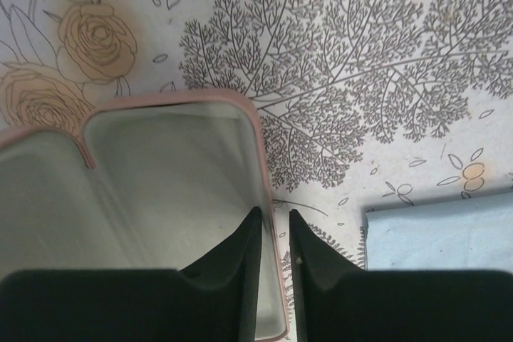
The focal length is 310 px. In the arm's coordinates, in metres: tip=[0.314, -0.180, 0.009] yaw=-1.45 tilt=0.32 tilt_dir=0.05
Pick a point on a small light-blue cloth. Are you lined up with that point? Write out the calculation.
Small light-blue cloth: pixel (511, 231)
Spot straight below the gripper: (276, 207)
Error right in the image ~ 0.124 m
Error up in the image ~ -0.015 m
Image right, in the arm's axes = (cos(yaw), sin(yaw)) = (cos(-1.45), sin(-1.45)) = (0.121, -0.993)
Image up, in the arm's axes = (-sin(yaw), cos(yaw)) = (0.993, 0.121)
Move = error right * image right + error up * image up = 0.124 * (0.121, -0.993) + (-0.015) * (0.993, 0.121) = (0.000, -0.125) m
Target = tip + move = (0.314, -0.180) + (0.000, -0.125) = (0.314, -0.305) m
Length of the move = sqrt(0.000**2 + (-0.125)**2) = 0.125 m
Lined up (within 0.02 m)? 0.125 >= 0.02, so no
